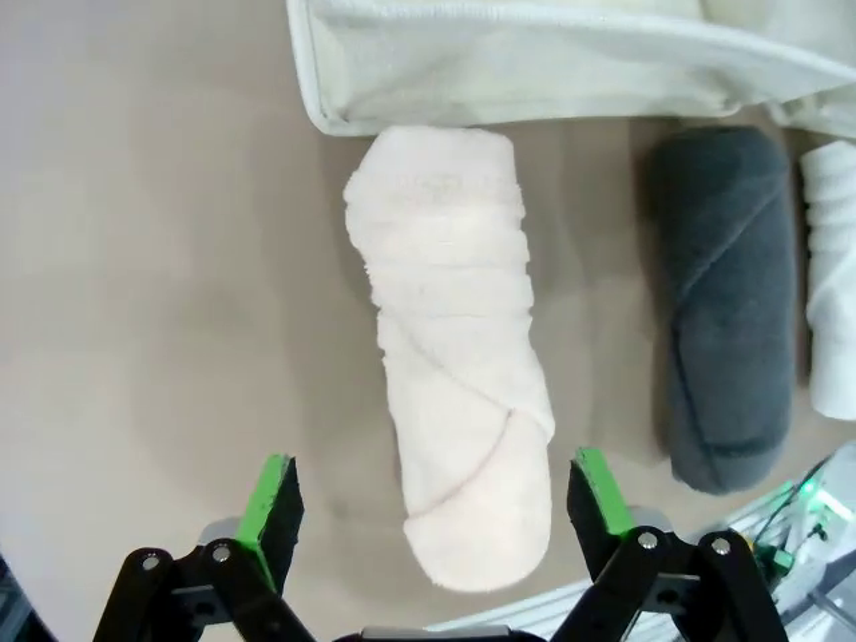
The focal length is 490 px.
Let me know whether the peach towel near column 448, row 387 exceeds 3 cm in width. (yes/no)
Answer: yes
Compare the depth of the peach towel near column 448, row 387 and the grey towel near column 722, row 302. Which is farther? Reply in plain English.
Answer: Checking the peach towel near column 448, row 387 against the grey towel near column 722, row 302, the farther from the camera turns out to be the grey towel.
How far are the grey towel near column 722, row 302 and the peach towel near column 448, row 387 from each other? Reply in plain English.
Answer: Between the grey towel near column 722, row 302 and the peach towel near column 448, row 387, the distance is 15.4 cm.
